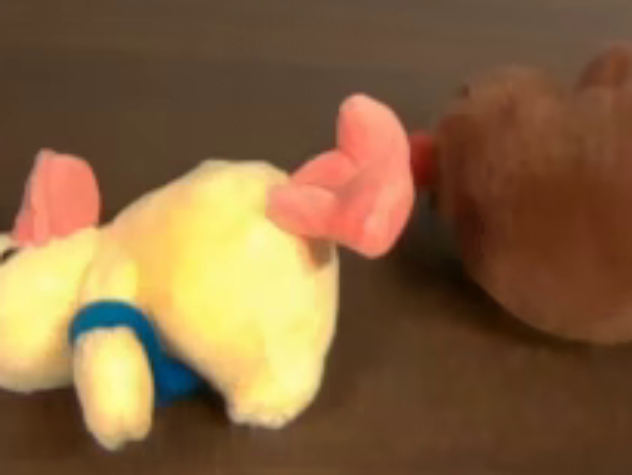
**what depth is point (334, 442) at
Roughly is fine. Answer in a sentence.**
In this image, the depth of point (334, 442) is roughly 32cm.

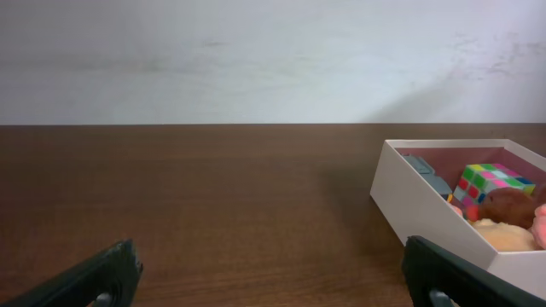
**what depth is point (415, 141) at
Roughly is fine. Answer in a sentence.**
In this image, the depth of point (415, 141) is roughly 38cm.

